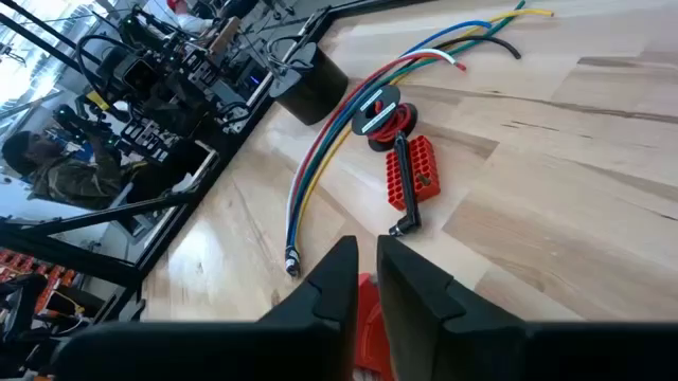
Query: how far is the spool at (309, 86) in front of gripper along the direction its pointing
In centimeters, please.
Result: 41.7
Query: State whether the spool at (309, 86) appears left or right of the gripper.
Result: left
